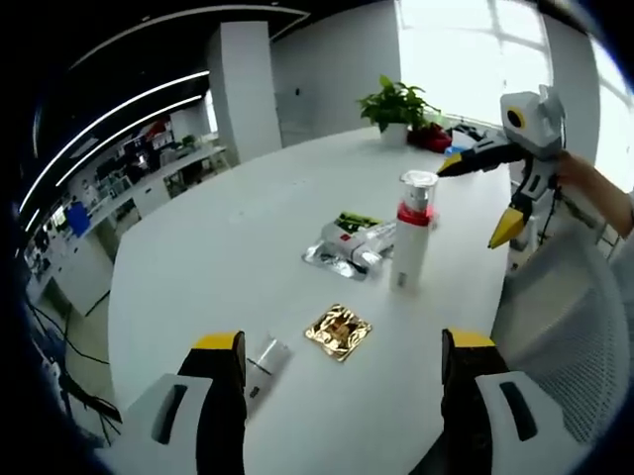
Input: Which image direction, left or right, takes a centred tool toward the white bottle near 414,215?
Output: right
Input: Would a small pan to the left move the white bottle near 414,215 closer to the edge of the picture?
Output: yes
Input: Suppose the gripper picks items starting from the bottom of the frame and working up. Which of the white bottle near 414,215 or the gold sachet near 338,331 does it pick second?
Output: the white bottle
